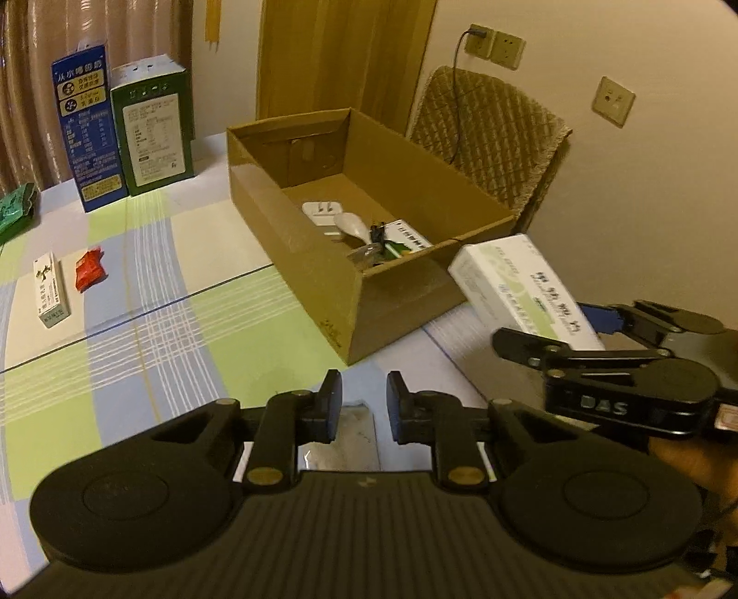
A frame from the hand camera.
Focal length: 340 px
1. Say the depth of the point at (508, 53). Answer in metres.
Around 0.637 metres
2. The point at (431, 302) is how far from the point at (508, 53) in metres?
Around 0.720 metres
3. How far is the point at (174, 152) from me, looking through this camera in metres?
Around 0.479 metres
